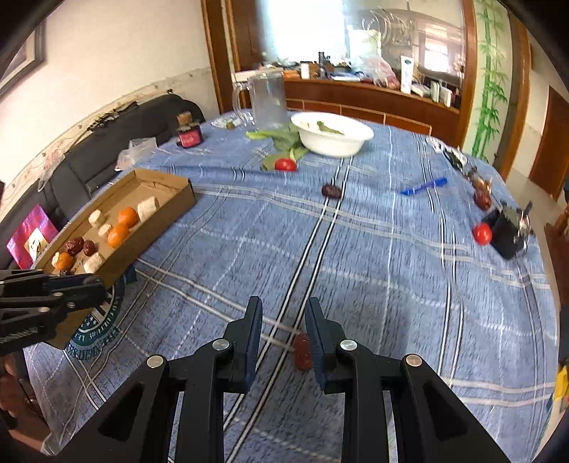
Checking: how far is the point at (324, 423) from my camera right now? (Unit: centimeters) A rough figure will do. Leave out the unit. 12
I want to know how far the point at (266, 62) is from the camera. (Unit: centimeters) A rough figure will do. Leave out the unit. 102
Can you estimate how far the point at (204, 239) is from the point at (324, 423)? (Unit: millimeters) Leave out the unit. 225
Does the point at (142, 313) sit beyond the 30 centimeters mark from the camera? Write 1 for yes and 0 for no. 0
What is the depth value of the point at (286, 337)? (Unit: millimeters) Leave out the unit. 166
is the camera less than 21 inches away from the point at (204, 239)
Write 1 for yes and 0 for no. 1
